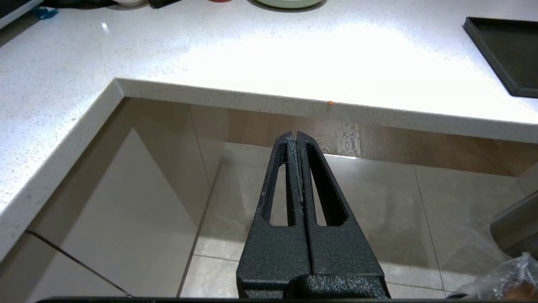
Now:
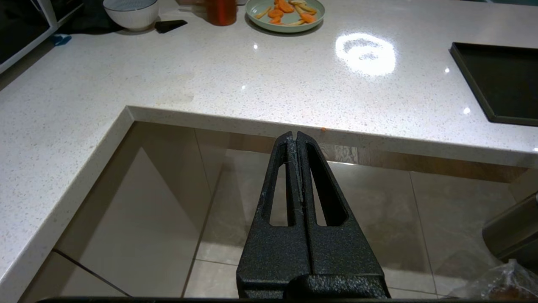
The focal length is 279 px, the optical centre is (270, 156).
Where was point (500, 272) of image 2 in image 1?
[513, 265]
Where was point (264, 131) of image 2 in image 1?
[265, 106]
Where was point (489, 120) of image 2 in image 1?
[511, 94]
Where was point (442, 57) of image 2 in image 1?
[455, 33]
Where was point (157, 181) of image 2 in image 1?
[150, 167]
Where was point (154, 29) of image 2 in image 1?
[147, 4]
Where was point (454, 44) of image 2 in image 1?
[468, 19]
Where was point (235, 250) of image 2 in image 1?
[234, 245]
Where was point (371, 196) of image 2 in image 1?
[374, 190]
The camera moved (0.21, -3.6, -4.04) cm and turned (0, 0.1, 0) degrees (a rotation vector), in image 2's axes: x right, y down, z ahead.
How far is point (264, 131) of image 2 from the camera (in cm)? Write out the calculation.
In image 1: (265, 106)
Lens distortion: small
Without the rotation = (265, 106) rotated by (0, -0.1, 0) degrees = (265, 106)
Shift in y = 106 - 131 = -25 px
Pixels from centre = 106 - 156 = -50 px
Depth = (focal length * move down - pixels from centre * move ahead) / shift = (279 * (-3.6) - (-50) * (-4.04)) / (-25) = (-1004.4 - 202) / (-25) = -1206.4 / (-25) = 48.3 cm
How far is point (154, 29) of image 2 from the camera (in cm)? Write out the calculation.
In image 1: (147, 4)
Lens distortion: small
Without the rotation = (147, 4) rotated by (0, -0.1, 0) degrees = (146, 4)
Shift in y = 4 - 29 = -25 px
Pixels from centre = 4 - 156 = -152 px
Depth = (focal length * move down - pixels from centre * move ahead) / shift = (279 * (-3.6) - (-152) * (-4.04)) / (-25) = (-1004.4 - 614.08) / (-25) = -1618.48 / (-25) = 64.7 cm
